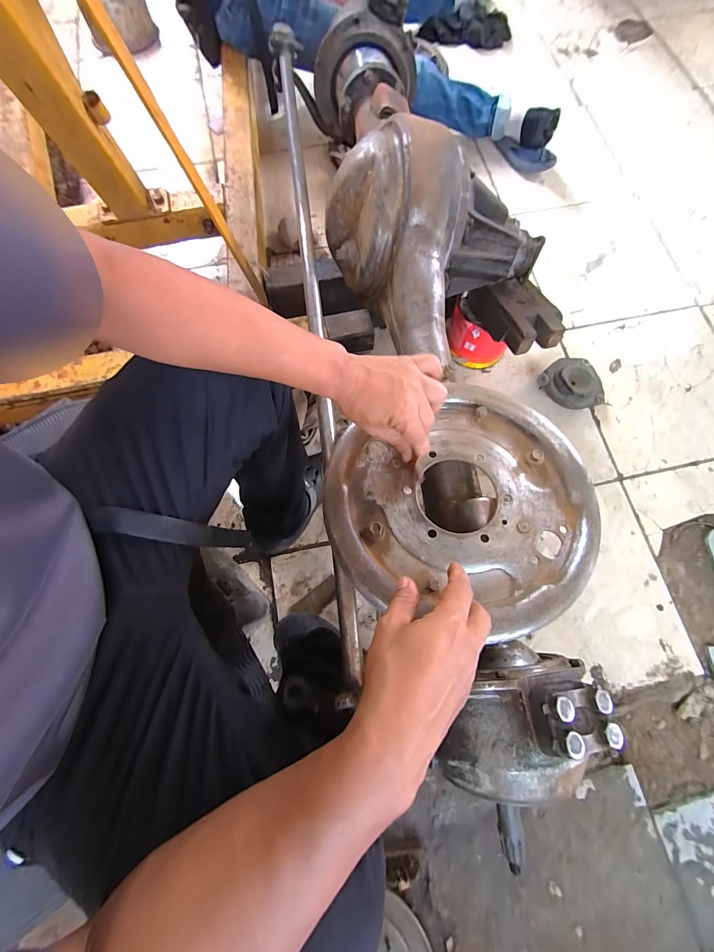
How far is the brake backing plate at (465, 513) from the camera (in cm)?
39.3
